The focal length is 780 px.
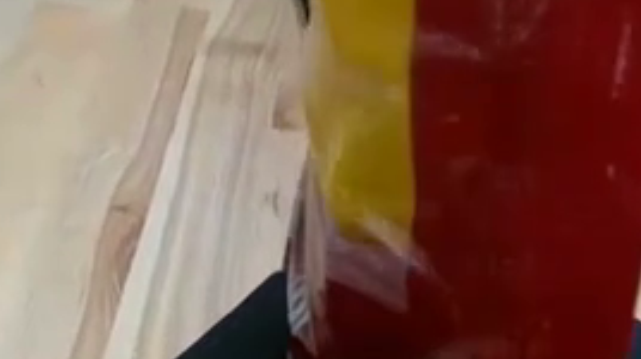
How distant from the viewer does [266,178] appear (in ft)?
1.139

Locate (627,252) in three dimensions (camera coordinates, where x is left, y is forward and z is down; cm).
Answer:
(-2.6, 6.4, 0.6)

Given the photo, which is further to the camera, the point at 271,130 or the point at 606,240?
the point at 271,130

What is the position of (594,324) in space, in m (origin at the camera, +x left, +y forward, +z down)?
(-0.024, 0.066, 0.012)

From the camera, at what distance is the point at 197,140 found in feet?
1.173

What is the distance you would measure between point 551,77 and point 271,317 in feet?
0.140

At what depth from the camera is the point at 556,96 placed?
6.0 cm

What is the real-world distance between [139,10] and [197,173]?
136 millimetres

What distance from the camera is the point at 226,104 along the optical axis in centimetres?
38.2

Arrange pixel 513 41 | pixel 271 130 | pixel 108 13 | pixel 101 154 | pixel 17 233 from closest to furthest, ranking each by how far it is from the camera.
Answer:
pixel 513 41
pixel 17 233
pixel 101 154
pixel 271 130
pixel 108 13

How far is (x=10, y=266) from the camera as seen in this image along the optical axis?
28.3 centimetres

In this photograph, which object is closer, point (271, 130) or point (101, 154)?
point (101, 154)

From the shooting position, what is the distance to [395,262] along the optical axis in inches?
2.69

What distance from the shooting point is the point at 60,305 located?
0.902 ft

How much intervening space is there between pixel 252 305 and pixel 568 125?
4.5cm

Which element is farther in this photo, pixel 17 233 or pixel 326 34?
pixel 17 233

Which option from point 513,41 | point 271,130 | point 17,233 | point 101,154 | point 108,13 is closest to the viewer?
point 513,41

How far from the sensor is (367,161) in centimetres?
6.7

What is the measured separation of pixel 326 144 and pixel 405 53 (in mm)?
12

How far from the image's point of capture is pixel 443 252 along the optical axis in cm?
6.6

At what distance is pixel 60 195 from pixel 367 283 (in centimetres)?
26.7

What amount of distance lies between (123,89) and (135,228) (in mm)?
93

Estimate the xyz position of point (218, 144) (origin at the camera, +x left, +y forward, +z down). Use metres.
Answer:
(0.046, 0.358, -0.016)
